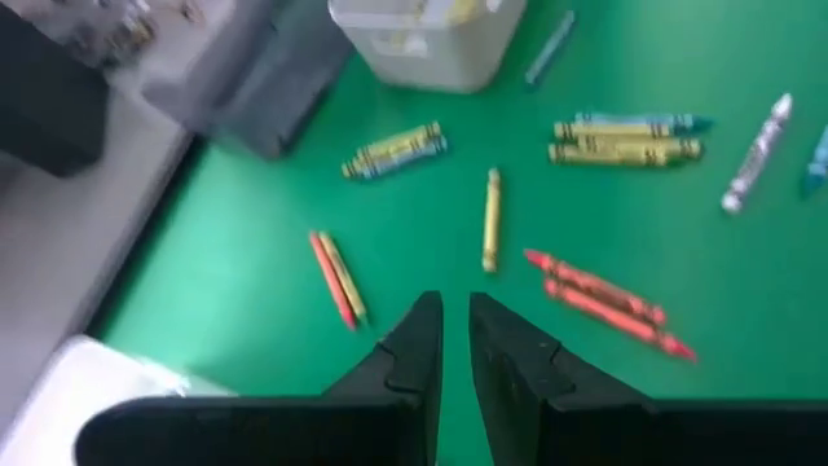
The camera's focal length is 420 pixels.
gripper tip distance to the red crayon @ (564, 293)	18 cm
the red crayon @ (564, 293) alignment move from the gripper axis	Right by 8 cm and down by 7 cm
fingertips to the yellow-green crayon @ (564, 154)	Right by 10 cm, up by 1 cm and forward by 22 cm
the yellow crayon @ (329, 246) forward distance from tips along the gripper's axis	22 cm
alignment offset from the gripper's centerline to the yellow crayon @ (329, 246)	Left by 8 cm and down by 7 cm
